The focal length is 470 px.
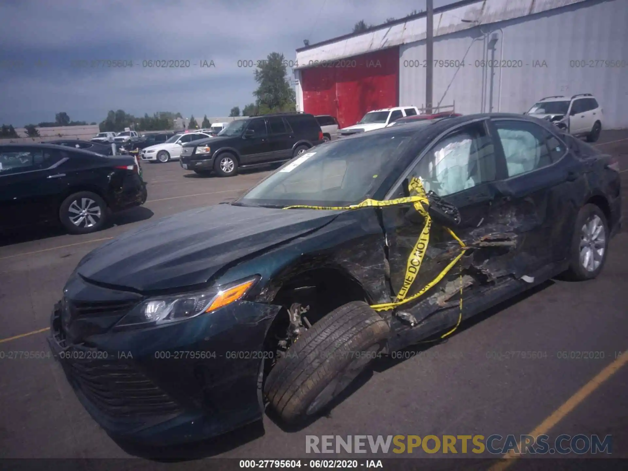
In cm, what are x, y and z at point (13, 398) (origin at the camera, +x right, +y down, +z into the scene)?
(-207, 113, 328)

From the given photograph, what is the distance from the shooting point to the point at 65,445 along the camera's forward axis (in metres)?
2.77

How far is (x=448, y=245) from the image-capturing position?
3406 mm

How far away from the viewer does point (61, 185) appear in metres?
8.05

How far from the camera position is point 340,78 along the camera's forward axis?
112ft

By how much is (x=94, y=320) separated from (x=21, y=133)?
58395 mm

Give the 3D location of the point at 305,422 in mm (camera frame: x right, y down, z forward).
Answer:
(-53, 1105, 2805)

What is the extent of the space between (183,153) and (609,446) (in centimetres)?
1611

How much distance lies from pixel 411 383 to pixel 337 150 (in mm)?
2000

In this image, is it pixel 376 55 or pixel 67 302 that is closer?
pixel 67 302

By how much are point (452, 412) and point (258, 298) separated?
1.40 metres

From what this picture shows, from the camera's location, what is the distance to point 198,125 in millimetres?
75062

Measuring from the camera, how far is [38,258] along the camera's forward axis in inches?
275

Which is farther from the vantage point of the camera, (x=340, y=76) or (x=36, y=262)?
(x=340, y=76)

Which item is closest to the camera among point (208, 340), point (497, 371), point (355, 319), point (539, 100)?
point (208, 340)

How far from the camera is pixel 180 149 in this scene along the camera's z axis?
28.5 m

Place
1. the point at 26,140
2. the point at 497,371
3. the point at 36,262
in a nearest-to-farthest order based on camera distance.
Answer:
the point at 497,371, the point at 36,262, the point at 26,140

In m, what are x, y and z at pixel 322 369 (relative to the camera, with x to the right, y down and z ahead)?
(0.05, 0.73, 2.58)

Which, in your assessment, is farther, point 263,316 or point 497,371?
point 497,371

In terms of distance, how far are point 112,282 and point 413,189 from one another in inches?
77.7

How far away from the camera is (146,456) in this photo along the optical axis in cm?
264

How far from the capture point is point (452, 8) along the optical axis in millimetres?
27250

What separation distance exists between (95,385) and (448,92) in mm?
29204
